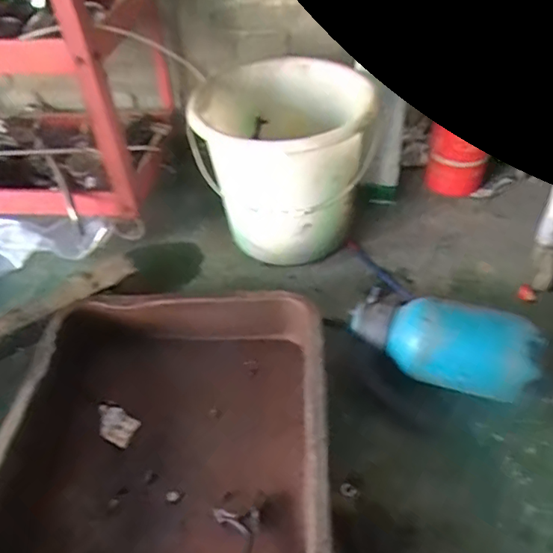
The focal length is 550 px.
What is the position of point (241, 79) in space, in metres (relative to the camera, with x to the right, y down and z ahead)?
(-0.067, -0.381, 1.062)

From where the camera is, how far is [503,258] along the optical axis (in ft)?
3.538

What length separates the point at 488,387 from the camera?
81.0cm

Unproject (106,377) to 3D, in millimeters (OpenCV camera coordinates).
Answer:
(-272, 161, 879)

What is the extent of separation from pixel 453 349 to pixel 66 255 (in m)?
0.767

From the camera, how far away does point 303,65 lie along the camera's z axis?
108.9cm

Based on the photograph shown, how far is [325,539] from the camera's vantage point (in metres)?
0.601

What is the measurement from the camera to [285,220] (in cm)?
99.0

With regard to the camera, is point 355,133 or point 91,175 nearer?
point 355,133

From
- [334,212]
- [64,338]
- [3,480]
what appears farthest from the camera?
[334,212]

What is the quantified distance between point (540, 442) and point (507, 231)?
18.42 inches

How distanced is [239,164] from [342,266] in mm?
277

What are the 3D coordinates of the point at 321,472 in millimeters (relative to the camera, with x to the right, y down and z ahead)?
(56, 243, 681)

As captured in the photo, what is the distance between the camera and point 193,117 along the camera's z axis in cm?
95.6

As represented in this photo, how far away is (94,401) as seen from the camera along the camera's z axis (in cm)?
85.5

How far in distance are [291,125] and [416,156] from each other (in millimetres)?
306

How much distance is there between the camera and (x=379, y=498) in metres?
0.796

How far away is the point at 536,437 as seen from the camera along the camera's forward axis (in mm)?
795

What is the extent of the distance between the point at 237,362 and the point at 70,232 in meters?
0.440

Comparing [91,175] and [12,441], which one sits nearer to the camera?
[12,441]

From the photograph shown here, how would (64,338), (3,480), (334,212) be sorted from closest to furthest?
(3,480) < (64,338) < (334,212)

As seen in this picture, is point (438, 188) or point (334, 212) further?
point (438, 188)

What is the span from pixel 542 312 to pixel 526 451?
0.964 feet
